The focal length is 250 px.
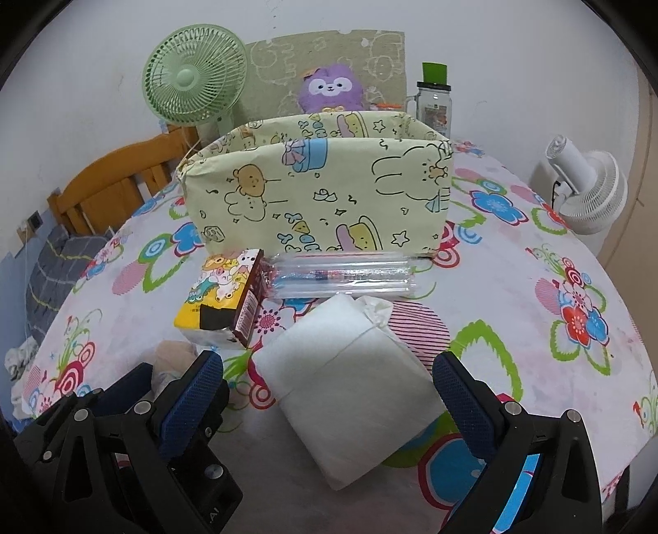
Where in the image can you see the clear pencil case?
(341,275)

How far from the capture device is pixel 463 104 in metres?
0.46

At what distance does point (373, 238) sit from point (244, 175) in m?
0.10

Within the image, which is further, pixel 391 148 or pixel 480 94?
pixel 480 94

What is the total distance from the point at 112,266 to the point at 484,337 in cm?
41.0

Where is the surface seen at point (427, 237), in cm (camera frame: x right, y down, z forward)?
(7.5, -3.3, 17.8)

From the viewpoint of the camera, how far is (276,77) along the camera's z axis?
45.8 centimetres

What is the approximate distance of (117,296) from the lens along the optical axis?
0.675ft

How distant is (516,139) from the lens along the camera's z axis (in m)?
0.49

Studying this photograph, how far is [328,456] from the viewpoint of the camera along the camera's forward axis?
95 millimetres

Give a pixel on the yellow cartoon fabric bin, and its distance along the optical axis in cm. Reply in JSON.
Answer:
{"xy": [321, 197], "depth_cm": 16.1}

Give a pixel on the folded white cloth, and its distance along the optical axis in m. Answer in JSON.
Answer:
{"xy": [350, 390], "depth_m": 0.108}

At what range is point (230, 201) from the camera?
164 millimetres

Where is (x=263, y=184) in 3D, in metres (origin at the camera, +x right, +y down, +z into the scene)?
(-0.042, -0.064, 0.154)

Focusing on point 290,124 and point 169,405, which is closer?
point 169,405

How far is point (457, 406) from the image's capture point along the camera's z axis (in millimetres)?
80

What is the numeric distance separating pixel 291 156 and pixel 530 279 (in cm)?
21.4

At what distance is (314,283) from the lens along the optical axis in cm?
16.6

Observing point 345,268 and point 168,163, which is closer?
point 345,268

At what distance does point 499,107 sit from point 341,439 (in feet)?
2.58
